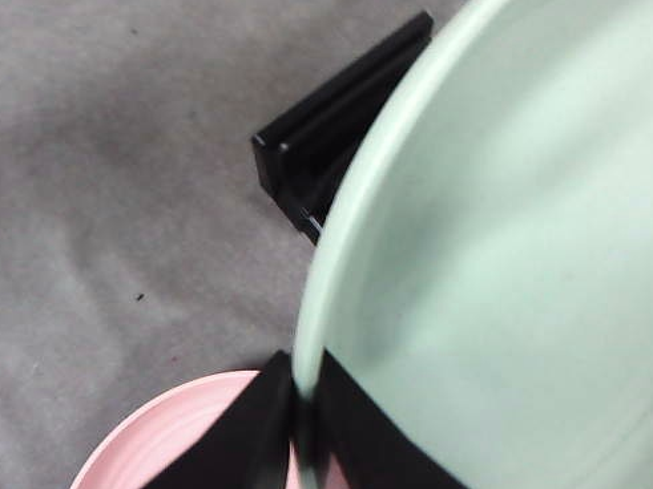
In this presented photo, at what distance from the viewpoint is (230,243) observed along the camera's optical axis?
1.223ft

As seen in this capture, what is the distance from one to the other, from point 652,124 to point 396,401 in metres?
0.10

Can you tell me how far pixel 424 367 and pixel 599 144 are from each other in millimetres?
74

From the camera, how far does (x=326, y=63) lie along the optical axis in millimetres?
401

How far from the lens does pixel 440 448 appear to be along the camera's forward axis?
17.3 cm

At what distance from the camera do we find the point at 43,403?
1.140ft

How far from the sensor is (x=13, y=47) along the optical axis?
394 millimetres

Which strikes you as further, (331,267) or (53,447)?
(53,447)

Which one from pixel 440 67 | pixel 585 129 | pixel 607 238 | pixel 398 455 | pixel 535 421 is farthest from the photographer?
pixel 535 421

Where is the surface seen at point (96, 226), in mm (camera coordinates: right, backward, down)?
(-145, -371, -11)

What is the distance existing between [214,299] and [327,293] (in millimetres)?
266

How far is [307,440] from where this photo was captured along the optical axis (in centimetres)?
10.8

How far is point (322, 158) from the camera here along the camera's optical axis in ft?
1.13

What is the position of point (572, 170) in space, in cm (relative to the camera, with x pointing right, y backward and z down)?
(6.4, -15.9, -1.9)

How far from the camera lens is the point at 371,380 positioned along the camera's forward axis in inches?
5.94

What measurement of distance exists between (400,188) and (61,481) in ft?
1.00

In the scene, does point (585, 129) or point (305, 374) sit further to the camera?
point (585, 129)

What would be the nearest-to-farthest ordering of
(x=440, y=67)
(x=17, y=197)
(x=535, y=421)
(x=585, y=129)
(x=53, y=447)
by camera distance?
1. (x=440, y=67)
2. (x=585, y=129)
3. (x=535, y=421)
4. (x=53, y=447)
5. (x=17, y=197)

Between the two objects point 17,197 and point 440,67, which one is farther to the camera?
point 17,197

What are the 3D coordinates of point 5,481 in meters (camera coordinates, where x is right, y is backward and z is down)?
(-0.181, -0.337, 0.135)

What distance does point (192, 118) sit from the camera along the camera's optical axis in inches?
15.32

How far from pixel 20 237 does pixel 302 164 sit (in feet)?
0.61

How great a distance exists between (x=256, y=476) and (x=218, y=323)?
0.29 metres
